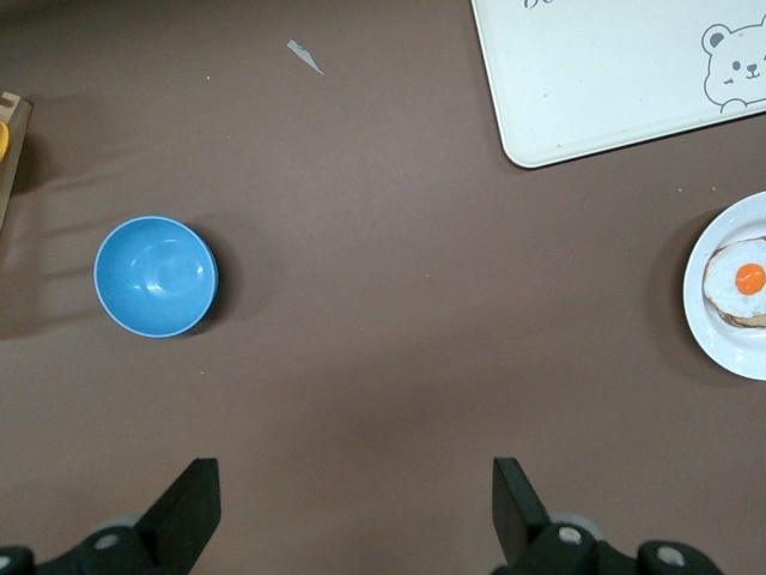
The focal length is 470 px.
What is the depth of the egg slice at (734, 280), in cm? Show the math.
Actual span ≈ 9.8 cm
Edges: (734, 242), (734, 325)
Span in the image = 325 - 242 = 83 px
Depth = focal length · actual span / span in the image = 470 · 9.8 / 83 = 55.5 cm
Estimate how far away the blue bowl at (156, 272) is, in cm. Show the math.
Actual span ≈ 13.4 cm
Edges: (111, 232), (199, 320)
Span in the image = √((199 - 111)² + (320 - 232)²) = 124 px
Depth = focal length · actual span / span in the image = 470 · 13.4 / 124 = 50.8 cm
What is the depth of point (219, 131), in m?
0.544
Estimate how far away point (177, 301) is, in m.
0.553
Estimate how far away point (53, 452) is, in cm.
58.3
